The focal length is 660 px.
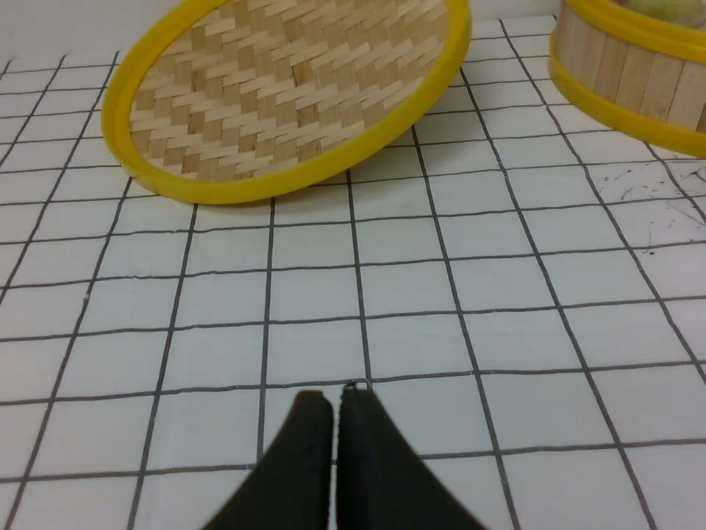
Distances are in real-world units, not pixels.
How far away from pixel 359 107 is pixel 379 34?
6.7 centimetres

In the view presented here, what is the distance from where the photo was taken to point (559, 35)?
1.578 feet

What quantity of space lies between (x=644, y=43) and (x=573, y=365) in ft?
0.70

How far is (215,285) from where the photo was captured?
34.5 cm

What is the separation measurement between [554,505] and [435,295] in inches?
4.61

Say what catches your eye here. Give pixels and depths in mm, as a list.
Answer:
- basket [656,88]: 409 mm
- lid [288,96]: 454 mm

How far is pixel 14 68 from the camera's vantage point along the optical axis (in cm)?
55.0

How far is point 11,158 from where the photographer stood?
0.45 m

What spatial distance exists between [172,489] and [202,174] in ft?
0.69

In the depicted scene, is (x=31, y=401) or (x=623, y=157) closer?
(x=31, y=401)

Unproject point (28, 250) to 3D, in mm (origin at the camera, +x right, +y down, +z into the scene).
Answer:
(-185, -8, 372)

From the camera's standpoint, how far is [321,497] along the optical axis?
8.4cm

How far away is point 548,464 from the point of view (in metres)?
0.26

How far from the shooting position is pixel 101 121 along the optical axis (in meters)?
0.44

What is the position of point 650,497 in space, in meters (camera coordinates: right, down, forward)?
(0.110, 0.086, 0.252)

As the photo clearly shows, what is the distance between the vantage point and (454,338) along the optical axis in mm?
314

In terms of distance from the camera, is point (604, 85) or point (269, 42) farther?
point (269, 42)

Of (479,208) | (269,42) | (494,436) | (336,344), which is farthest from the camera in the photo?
(269,42)
